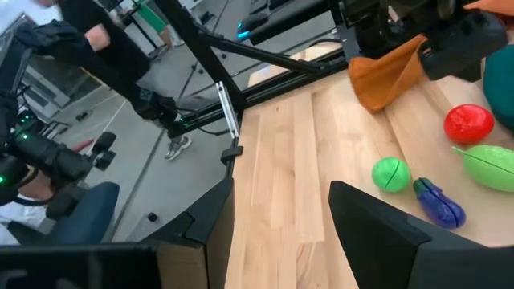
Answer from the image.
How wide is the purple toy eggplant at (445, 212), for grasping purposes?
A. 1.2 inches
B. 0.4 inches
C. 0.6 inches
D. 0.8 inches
A
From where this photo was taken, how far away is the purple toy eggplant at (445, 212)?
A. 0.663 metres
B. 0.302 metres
B
